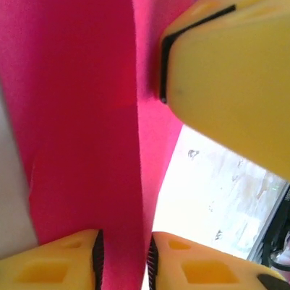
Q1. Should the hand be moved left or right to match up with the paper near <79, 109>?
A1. For the paper near <79, 109>, it's left.

